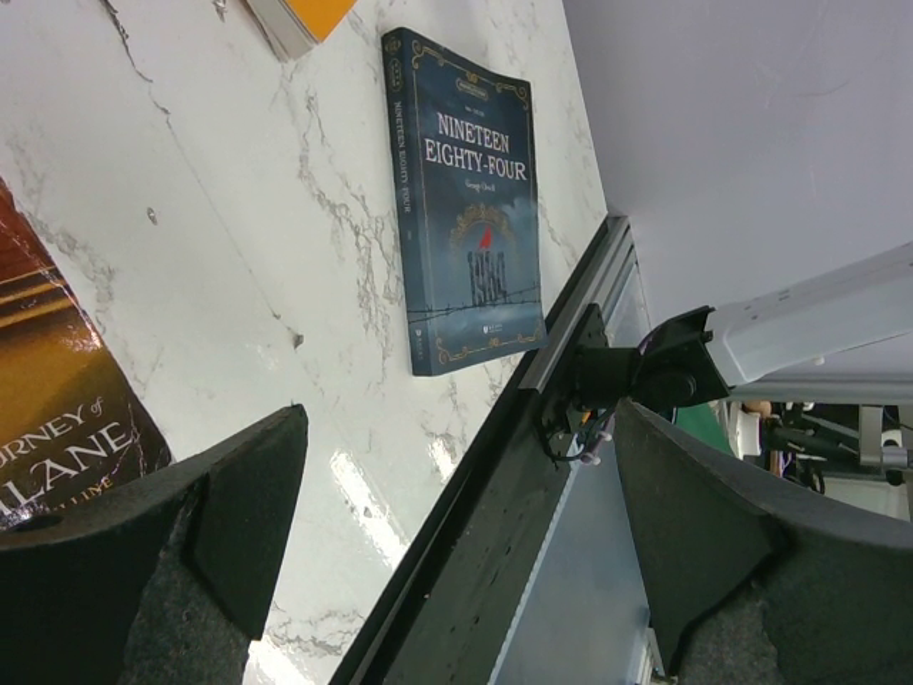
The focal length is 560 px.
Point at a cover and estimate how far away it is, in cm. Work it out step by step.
Position in the image: (461, 117)
Opposite edges: (455, 55), (481, 361)
Size in pixels = √((481 − 455)² + (361 − 55)²) = 307 px
Actual size ≈ 20.7 cm
Distance from the camera = focal length × actual size / size in pixels = 560 × 20.7 / 307 = 37.8 cm
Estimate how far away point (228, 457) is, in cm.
10.4
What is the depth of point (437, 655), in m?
0.367
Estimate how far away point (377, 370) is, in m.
0.328
